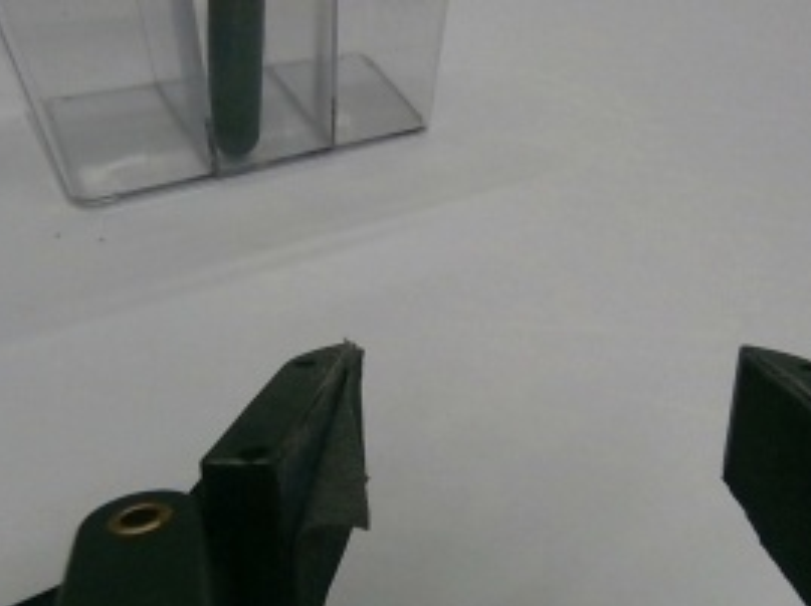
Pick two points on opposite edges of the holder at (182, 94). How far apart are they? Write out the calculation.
Real span ≈ 12.4 cm
Edge pixels: (31, 102), (429, 102)
Span in the image = 429 - 31 = 398 px
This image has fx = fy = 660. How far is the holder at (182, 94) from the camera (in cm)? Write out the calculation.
Distance = focal length * real span / span in the image = 660 * 12.4 / 398 = 20.6 cm
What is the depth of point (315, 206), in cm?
21.7
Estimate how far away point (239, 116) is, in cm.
20.2
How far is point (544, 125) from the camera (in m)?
0.273
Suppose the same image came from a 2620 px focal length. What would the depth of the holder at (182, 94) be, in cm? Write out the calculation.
Distance = focal length * real span / span in the image = 2620 * 12.4 / 398 = 81.6 cm
